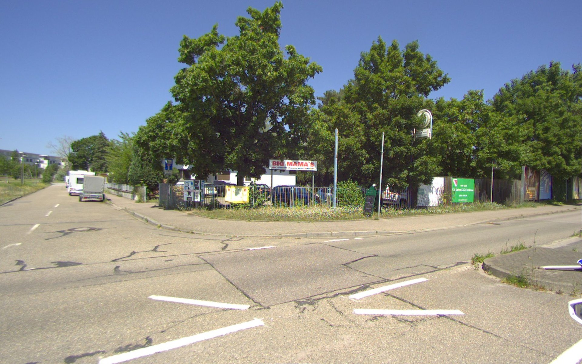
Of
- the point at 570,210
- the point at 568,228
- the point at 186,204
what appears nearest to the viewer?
the point at 568,228

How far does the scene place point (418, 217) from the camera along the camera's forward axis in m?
13.4

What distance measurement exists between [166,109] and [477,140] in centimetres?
2181

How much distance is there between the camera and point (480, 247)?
7.56 m

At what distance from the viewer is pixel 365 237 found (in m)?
8.90

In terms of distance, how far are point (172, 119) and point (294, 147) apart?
6.22m

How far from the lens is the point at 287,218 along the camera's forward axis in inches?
451

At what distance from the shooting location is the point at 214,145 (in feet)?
49.2

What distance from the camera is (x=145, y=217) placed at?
12.1m

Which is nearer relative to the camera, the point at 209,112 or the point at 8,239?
the point at 8,239

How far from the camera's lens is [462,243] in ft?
26.5

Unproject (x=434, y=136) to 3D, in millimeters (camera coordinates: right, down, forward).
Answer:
(7871, -2528, 16646)

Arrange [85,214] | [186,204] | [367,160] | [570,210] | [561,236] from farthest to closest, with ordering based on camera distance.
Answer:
[570,210] → [367,160] → [186,204] → [85,214] → [561,236]

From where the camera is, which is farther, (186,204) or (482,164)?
(482,164)

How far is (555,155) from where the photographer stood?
24.0 m

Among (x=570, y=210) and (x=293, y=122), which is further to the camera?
(x=570, y=210)

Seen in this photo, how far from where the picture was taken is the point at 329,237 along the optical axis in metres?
8.85

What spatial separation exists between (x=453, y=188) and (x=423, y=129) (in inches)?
233

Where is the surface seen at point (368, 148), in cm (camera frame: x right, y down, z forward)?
(451, -208, 1799)

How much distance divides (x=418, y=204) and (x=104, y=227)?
15.5 m

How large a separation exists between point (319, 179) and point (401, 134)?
34.8 metres

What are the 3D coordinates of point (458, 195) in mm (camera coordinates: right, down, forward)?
(10795, 687, 19472)

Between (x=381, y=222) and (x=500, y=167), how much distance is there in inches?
539
